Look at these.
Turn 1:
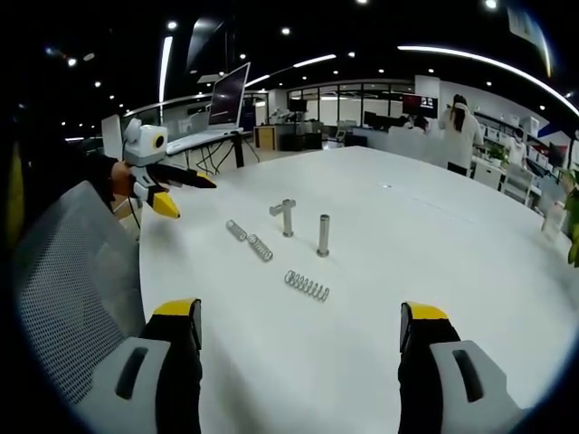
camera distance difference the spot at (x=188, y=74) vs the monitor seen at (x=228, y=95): 299.8 centimetres.
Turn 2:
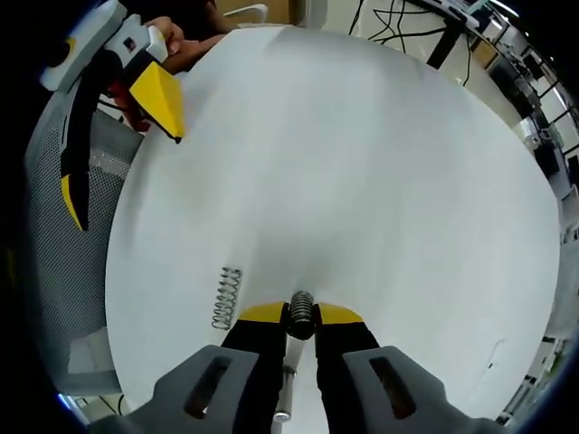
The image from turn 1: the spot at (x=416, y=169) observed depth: 68.7 centimetres.
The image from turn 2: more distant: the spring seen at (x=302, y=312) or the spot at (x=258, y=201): The spot at (x=258, y=201).
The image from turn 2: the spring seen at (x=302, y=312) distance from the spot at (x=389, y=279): 8.4 centimetres.
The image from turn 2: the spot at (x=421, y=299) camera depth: 13.6 centimetres.
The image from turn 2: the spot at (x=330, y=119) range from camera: 16.6 centimetres.
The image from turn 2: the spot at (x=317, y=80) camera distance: 17.7 centimetres.
